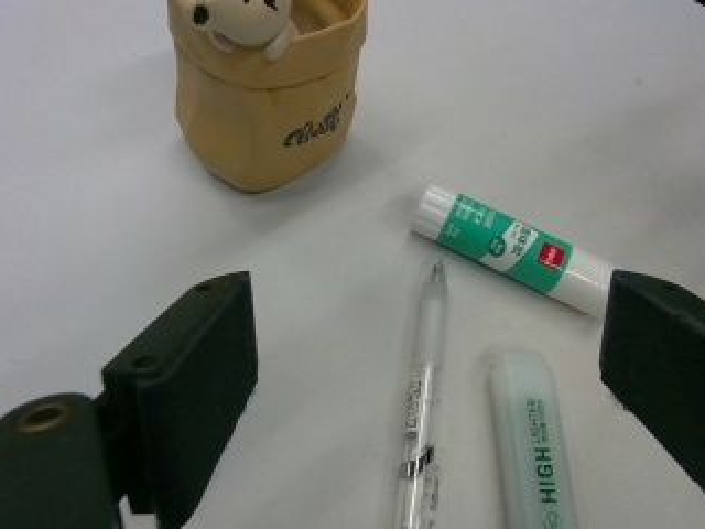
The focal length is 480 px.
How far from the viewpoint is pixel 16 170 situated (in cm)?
22.5

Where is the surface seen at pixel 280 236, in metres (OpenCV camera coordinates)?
(-0.032, -0.013, 0.223)

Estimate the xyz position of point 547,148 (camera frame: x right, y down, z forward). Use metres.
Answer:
(0.117, -0.069, 0.278)

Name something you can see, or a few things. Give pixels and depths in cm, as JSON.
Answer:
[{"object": "glue stick", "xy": [510, 250], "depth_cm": 20.8}, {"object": "pen", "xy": [424, 386], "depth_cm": 18.3}]

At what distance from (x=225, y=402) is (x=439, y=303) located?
0.132 meters

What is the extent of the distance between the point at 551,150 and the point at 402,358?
0.543 ft

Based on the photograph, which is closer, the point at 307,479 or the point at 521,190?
the point at 307,479

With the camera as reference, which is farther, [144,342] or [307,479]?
[307,479]

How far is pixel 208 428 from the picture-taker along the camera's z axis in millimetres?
80

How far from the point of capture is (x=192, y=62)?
0.190 meters

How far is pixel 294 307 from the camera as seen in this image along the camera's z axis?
20.5 centimetres

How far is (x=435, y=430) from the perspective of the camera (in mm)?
177

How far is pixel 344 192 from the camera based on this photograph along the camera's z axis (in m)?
0.241

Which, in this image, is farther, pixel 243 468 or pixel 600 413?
pixel 600 413

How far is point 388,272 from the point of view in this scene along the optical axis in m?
0.220

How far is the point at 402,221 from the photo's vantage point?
236 millimetres

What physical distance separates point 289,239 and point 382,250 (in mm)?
43

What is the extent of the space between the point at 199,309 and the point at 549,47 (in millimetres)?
345
